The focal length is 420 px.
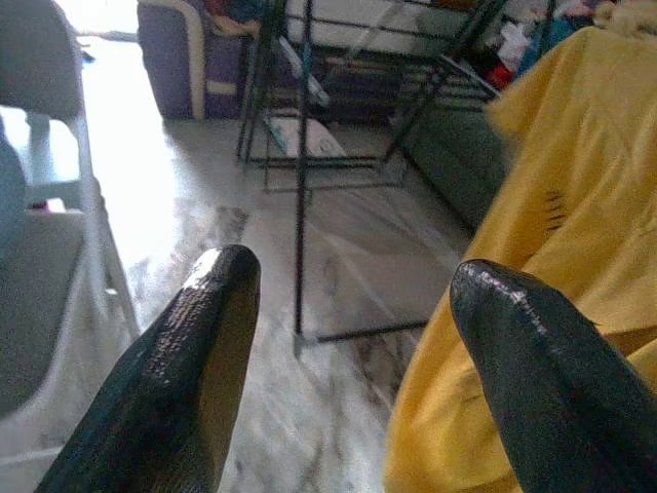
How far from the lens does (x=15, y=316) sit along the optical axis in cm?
45.4

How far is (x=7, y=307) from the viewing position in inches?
18.11

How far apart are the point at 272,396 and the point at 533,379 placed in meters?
0.845

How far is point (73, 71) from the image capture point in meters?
0.485

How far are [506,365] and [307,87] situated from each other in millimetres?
733

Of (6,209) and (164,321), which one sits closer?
(164,321)

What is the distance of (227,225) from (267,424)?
60.8 centimetres

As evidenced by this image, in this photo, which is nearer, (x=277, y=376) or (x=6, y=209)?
(x=6, y=209)

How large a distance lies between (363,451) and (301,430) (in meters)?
0.126

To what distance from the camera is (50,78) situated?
0.476 meters

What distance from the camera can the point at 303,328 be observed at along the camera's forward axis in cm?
98.8

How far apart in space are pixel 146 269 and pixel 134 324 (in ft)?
0.692

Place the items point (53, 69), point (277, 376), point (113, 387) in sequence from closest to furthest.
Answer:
point (113, 387) → point (53, 69) → point (277, 376)

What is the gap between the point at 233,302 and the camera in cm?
7.6

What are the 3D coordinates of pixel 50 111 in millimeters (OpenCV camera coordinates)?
(-331, -155, 482)

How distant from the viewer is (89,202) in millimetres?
529

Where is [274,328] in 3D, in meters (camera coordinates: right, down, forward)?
(-0.140, 0.196, 0.973)

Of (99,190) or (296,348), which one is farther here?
(296,348)

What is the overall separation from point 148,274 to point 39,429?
0.664m

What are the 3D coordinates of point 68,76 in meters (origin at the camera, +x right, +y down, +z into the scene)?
(-0.311, -0.195, 0.483)

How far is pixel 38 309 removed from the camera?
466 millimetres

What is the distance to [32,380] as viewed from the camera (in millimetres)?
403

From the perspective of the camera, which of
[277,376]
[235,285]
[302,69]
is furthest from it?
[277,376]
